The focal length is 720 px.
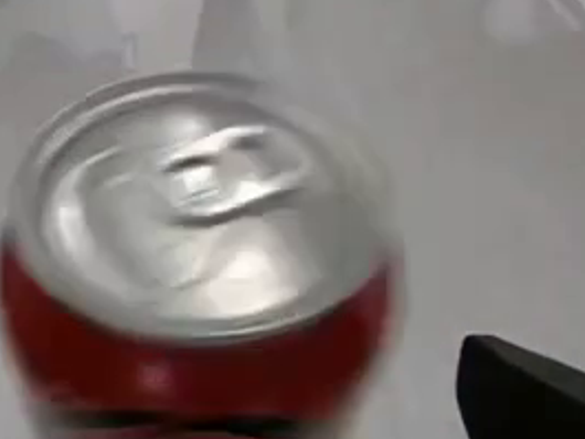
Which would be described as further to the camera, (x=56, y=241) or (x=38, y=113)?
(x=38, y=113)

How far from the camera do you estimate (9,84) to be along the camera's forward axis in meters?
0.321

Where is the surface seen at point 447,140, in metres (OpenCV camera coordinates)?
(0.062, -0.033, 0.321)

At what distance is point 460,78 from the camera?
0.353 m

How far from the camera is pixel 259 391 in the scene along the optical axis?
3.93 inches

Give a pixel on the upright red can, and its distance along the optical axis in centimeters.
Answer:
(197, 332), 9.5 centimeters

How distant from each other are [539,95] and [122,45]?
0.194 metres

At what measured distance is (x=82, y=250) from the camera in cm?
9.9

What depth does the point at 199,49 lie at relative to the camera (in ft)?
1.158

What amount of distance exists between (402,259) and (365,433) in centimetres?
7.2

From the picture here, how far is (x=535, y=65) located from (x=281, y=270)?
29.8 cm

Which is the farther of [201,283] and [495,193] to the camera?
[495,193]

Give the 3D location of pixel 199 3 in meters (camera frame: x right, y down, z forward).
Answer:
(-0.050, -0.114, 0.383)

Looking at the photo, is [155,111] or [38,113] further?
[38,113]

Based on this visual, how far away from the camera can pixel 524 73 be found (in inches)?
14.17

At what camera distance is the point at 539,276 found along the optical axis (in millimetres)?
272

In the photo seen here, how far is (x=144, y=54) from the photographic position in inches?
13.65
